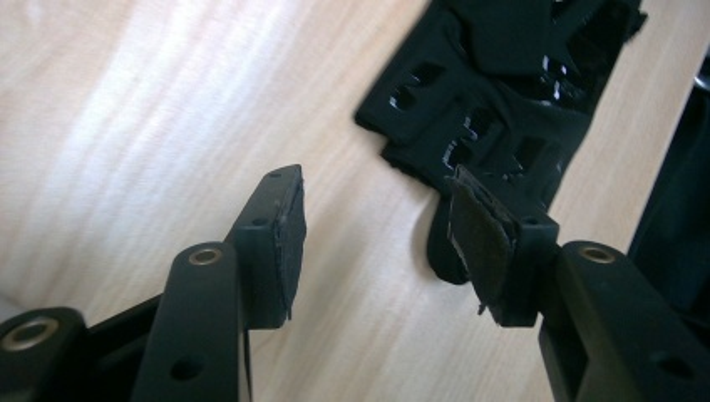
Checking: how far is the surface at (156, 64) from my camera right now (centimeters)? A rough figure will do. approx. 15 cm
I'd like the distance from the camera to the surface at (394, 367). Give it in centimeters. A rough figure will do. approx. 15 cm
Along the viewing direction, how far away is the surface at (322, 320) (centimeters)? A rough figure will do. approx. 15 cm
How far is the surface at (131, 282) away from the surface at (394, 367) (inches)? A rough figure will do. approx. 4 in
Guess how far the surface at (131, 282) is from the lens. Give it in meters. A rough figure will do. approx. 0.14 m
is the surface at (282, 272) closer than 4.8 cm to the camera no
